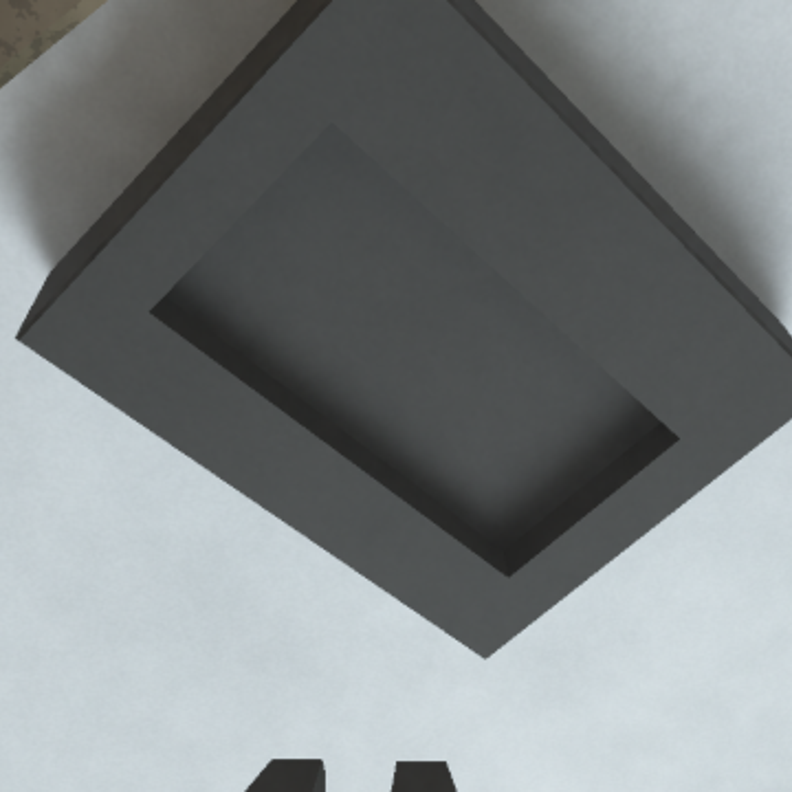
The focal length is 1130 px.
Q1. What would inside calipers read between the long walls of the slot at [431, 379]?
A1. 32 mm

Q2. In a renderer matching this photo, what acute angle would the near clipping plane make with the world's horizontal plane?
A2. 31°

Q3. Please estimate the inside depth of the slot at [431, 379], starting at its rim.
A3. 6 mm

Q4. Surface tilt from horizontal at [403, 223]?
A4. 0°

